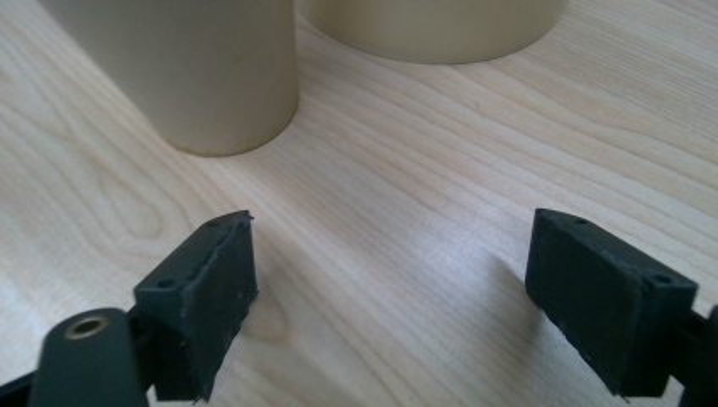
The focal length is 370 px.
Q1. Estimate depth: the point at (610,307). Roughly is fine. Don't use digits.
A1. Six centimetres.

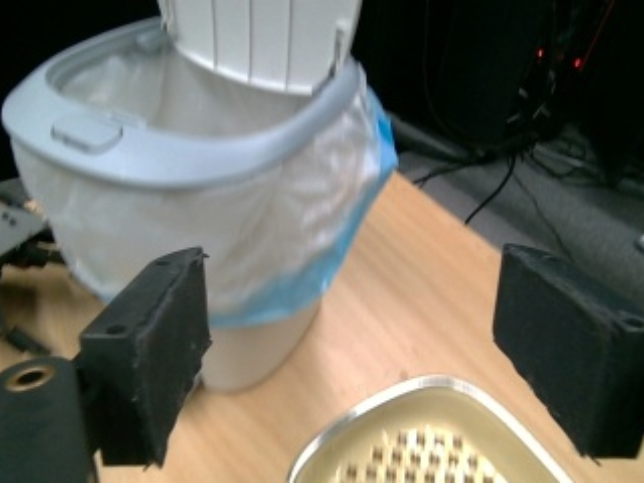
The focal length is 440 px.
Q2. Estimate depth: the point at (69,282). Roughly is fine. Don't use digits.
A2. Forty-six centimetres.

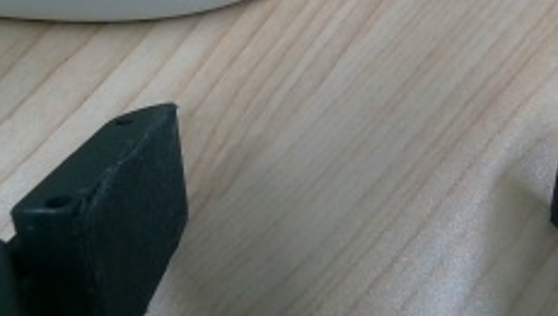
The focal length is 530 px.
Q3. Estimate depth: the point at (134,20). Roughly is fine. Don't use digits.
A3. Thirteen centimetres.

